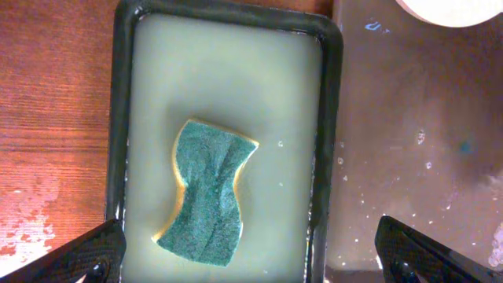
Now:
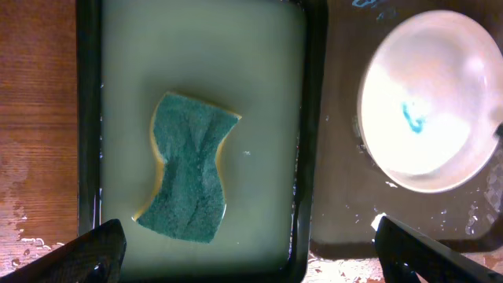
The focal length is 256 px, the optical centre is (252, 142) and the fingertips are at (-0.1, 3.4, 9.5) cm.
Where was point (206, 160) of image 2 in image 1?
[224, 185]
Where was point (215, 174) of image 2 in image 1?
[233, 197]
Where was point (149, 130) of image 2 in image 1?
[172, 156]
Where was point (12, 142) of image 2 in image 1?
[46, 163]
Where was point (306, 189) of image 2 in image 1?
[321, 215]
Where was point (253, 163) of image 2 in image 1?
[269, 188]
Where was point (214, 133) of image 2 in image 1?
[232, 159]
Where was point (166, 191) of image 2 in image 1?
[186, 214]
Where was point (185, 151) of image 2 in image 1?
[204, 175]
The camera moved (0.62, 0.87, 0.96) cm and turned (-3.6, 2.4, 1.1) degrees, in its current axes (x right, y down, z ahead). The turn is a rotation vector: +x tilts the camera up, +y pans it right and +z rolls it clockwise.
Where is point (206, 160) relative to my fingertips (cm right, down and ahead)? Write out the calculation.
Same point in image 1: (224, 185)
Lens distortion: small
Without the rotation = (224, 185) rotated by (3.6, -2.4, -1.1) degrees = (214, 169)
Disparity in y = 169 - 160 = 9 px, too small to triangulate
Depth by eye ≈ 22.7 cm
Right of the camera = (x - centre x) * depth / focal length = (206 - 252) * 22.7 / 256 = -4.1 cm
Down from the camera = (y - centre y) * depth / focal length = (160 - 142) * 22.7 / 256 = 1.6 cm
Offset = (right, down, depth) - fingertips = (-4.1, 1.6, 22.7) - (-0.1, 3.4, 9.5) = (-4.0, -1.8, 13.2) cm
Between the fingers? no
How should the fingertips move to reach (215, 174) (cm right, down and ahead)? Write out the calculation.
Same point in image 1: (233, 197)
Lens distortion: small
Without the rotation = (233, 197) rotated by (3.6, -2.4, -1.1) degrees = (223, 181)
Disparity in x = 223 - 215 = 8 px, too small to triangulate
Depth by eye ≈ 23.1 cm
Right of the camera = (x - centre x) * depth / focal length = (215 - 252) * 23.1 / 256 = -3.3 cm
Down from the camera = (y - centre y) * depth / focal length = (174 - 142) * 23.1 / 256 = 2.9 cm
Offset = (right, down, depth) - fingertips = (-3.3, 2.9, 23.1) - (-0.1, 3.4, 9.5) = (-3.2, -0.5, 13.6) cm
Between the fingers? no
